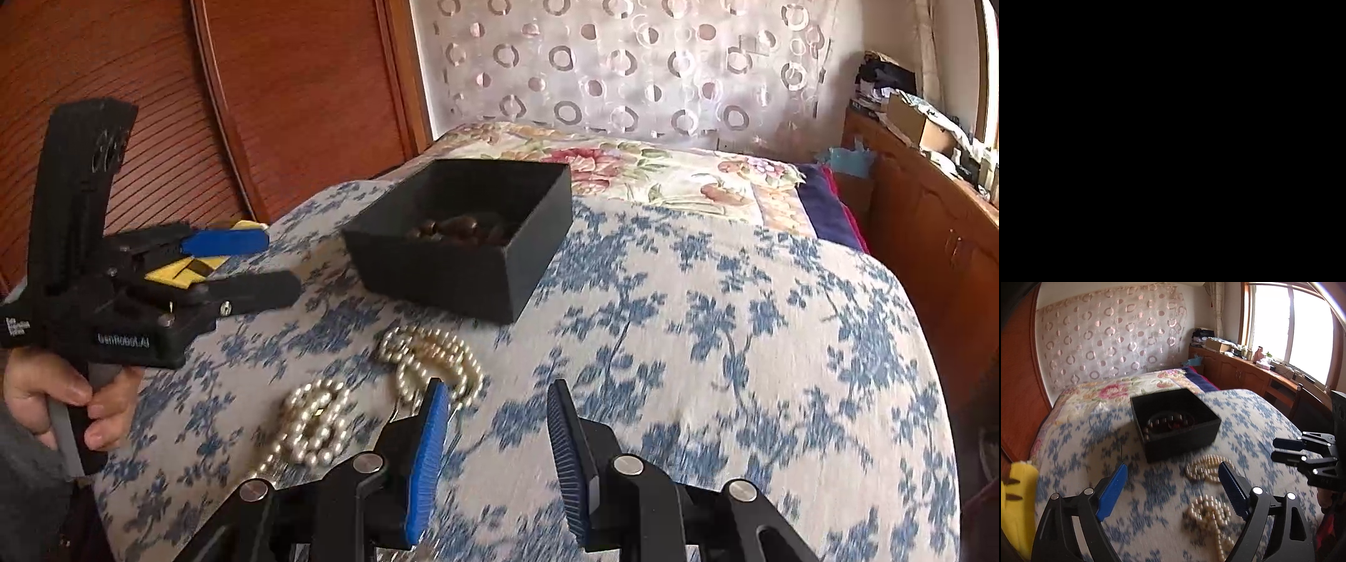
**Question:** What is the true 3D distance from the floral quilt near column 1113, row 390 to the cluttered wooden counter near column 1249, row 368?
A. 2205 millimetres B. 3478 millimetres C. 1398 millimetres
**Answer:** C

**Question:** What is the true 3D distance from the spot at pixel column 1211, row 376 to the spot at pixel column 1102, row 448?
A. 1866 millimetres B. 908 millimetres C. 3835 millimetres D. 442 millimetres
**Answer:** A

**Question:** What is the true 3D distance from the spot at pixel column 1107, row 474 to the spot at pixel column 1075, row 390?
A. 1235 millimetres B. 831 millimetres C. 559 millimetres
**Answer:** A

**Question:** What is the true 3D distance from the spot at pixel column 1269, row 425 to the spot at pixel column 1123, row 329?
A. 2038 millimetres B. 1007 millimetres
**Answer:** A

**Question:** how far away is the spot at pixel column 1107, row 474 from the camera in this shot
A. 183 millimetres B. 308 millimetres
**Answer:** A

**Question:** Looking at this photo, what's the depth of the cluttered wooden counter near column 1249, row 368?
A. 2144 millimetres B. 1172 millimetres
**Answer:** B

